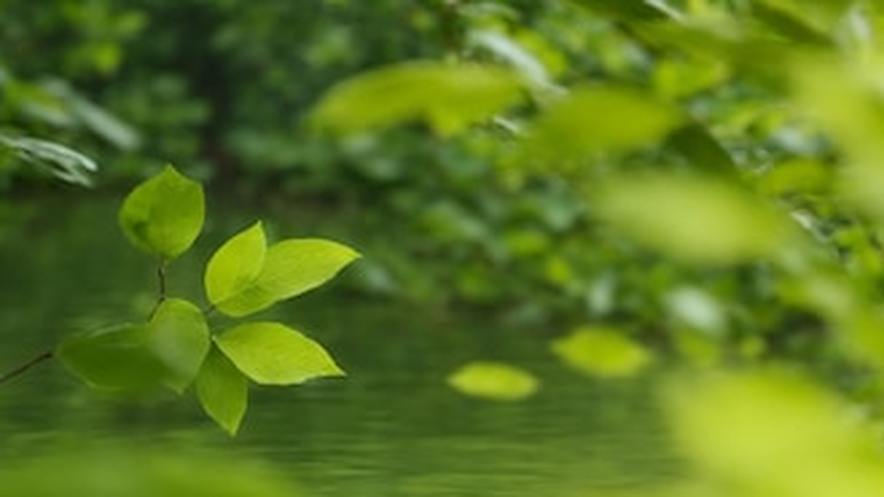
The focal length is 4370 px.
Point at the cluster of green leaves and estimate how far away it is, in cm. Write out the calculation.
Location: (227, 294)
Opposite edges: (63, 364), (356, 256)
Span in the image = sqrt((356 - 63)**2 + (364 - 256)**2) = 312 px
True span ~ 15.1 cm
Depth = focal length * true span / span in the image = 4370 * 15.1 / 312 = 211.5 cm
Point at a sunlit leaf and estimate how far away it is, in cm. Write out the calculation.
Location: (420, 98)
Opposite edges: (315, 108), (522, 87)
Span in the image = sqrt((522 - 315)**2 + (108 - 87)**2) = 208 px
True span ~ 7.6 cm
Depth = focal length * true span / span in the image = 4370 * 7.6 / 208 = 159.7 cm
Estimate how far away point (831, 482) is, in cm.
139.6
